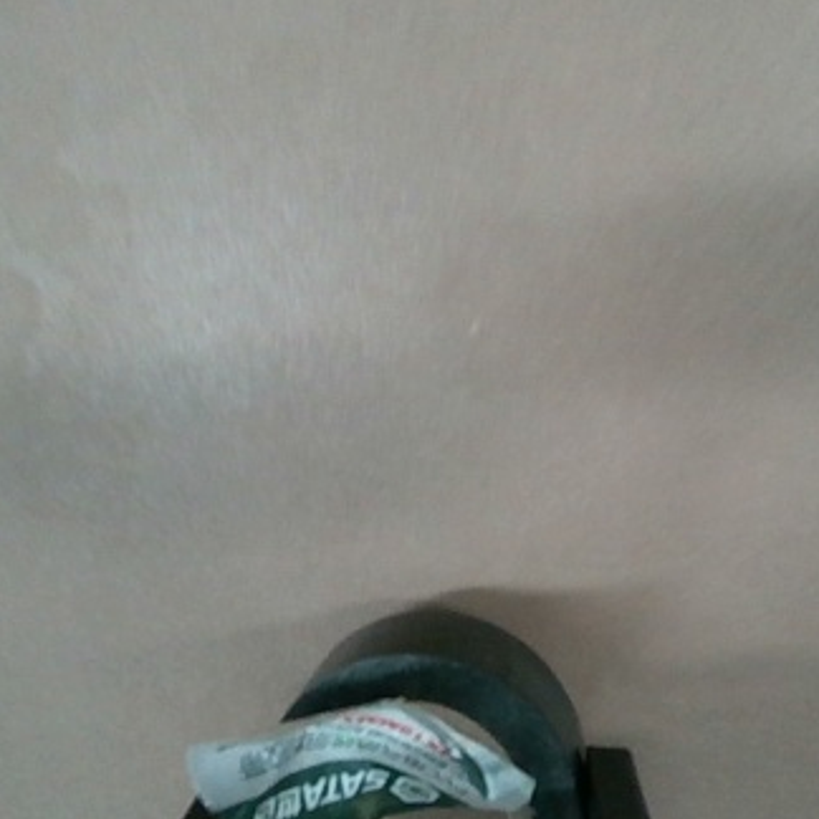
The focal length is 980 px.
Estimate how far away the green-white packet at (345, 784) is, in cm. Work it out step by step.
Actual size ≈ 3.8 cm
Edge pixels: (215, 818), (492, 746)
Apparent size = √((492 − 215)² + (818 − 746)²) = 286 px
Depth = focal length × actual size / apparent size = 980 × 3.8 / 286 = 13.0 cm
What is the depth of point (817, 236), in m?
0.148
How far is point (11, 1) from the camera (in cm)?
15.7
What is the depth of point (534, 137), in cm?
15.1
